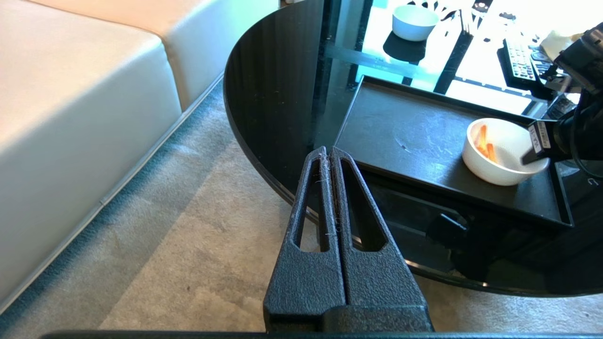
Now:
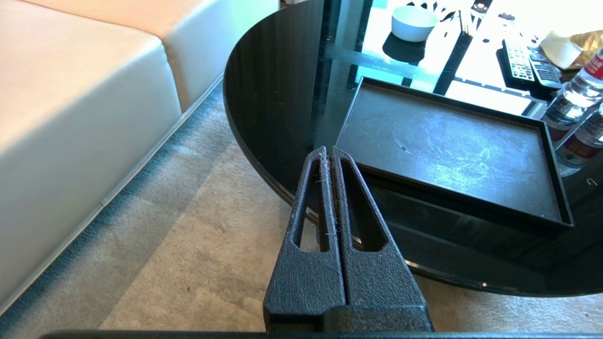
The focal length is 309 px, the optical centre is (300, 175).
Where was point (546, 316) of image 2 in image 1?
[546, 316]
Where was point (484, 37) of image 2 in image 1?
[485, 36]
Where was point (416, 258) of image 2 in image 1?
[416, 258]
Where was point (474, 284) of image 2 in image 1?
[474, 284]
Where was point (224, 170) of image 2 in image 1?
[224, 169]
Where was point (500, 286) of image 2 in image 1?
[500, 286]
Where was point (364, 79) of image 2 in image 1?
[365, 78]
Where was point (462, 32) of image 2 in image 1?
[463, 31]
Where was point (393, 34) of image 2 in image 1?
[393, 33]
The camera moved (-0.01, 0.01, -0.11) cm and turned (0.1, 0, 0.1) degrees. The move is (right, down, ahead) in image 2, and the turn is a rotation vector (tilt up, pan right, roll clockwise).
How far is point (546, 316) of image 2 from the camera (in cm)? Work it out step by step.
Same point in image 1: (546, 316)
Lens distortion: small
Without the rotation = (546, 316) rotated by (-0.1, 0, -0.1) degrees = (546, 316)
Shift in x = 546 - 546 = 0 px, too small to triangulate
Depth by eye ~ 78.7 cm
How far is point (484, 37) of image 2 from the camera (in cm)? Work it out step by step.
Same point in image 1: (485, 36)
Lens distortion: small
Without the rotation = (485, 36) rotated by (-0.1, 0, -0.1) degrees = (485, 36)
Shift in x = 485 - 484 = 1 px, too small to triangulate
Depth by eye ~ 83.4 cm
